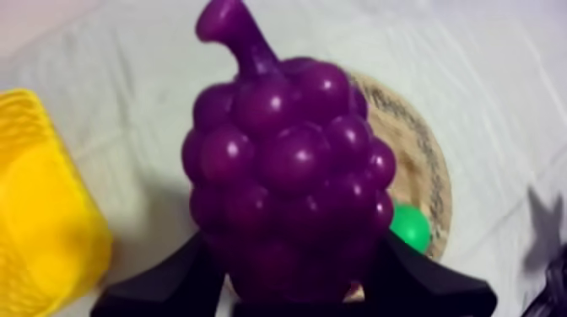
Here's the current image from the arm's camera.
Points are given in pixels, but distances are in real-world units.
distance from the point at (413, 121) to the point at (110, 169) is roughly 0.397 m
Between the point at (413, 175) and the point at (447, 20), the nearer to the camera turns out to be the point at (413, 175).
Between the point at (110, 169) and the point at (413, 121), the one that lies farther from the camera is the point at (413, 121).
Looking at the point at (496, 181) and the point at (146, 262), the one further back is the point at (496, 181).
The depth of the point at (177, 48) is 0.410 m.
